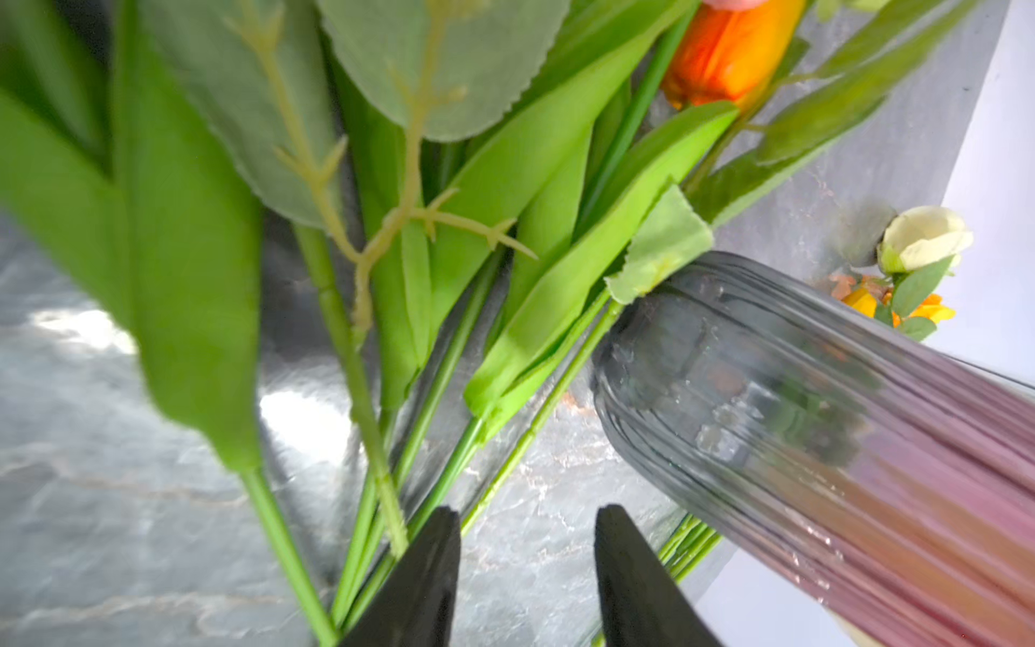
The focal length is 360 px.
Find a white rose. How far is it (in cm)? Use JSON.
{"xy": [929, 234], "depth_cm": 32.0}
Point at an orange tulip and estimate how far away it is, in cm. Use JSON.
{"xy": [728, 57], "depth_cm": 9.7}
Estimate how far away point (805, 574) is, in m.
0.116
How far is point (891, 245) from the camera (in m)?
0.340
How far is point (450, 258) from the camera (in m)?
0.087
